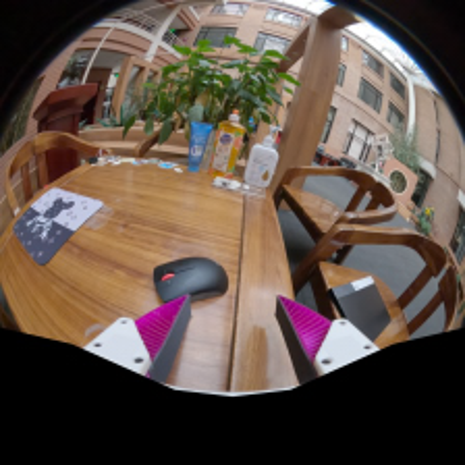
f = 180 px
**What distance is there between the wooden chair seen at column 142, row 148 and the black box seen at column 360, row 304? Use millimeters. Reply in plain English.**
A straight line from the wooden chair seen at column 142, row 148 to the black box seen at column 360, row 304 would be 1194 mm long.

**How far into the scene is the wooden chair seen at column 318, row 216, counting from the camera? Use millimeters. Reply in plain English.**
The z-distance from the camera to the wooden chair seen at column 318, row 216 is 922 mm.

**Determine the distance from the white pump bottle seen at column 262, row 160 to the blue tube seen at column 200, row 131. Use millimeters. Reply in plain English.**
As the crow flies, the white pump bottle seen at column 262, row 160 to the blue tube seen at column 200, row 131 is 209 mm.

